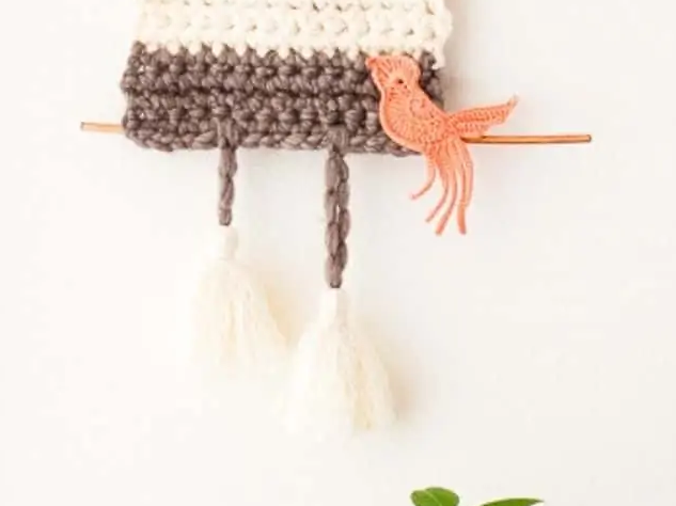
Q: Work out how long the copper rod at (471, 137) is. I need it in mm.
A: 320
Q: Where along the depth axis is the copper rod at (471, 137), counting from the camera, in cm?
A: 129.6
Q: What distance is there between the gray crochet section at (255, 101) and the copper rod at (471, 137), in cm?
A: 13.9
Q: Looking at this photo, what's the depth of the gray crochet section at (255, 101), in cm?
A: 130.5
